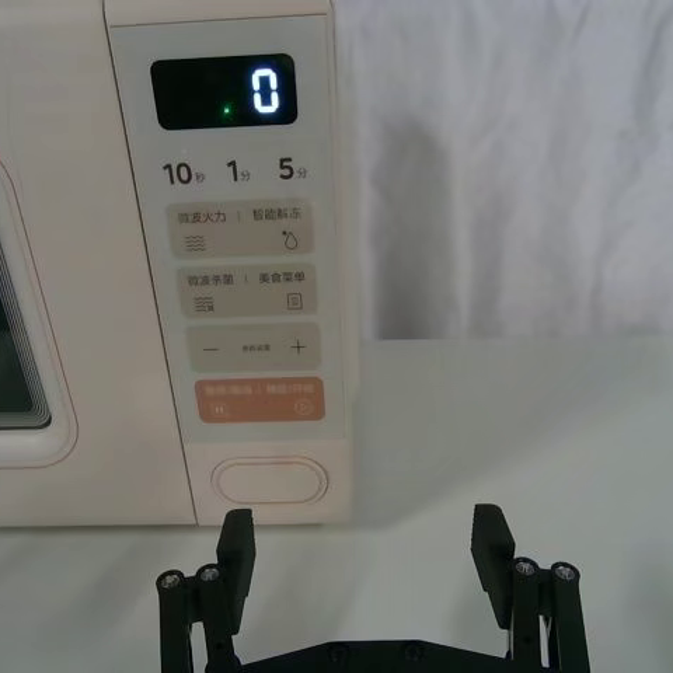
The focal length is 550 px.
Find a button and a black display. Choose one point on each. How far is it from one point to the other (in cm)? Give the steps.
Button: pixel (243, 480), depth ≈ 27.3 cm
Black display: pixel (230, 91), depth ≈ 20.1 cm
Gap across the image ≈ 16.0 cm
Depth gap = 27.3 - 20.1 = 7.2 cm
Total distance = sqrt(gap across the image^2 + depth gap^2) = sqrt(16.0^2 + 7.2^2) = 17.5 cm
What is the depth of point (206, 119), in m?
0.205
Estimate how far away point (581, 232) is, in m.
0.552
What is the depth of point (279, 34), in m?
0.193
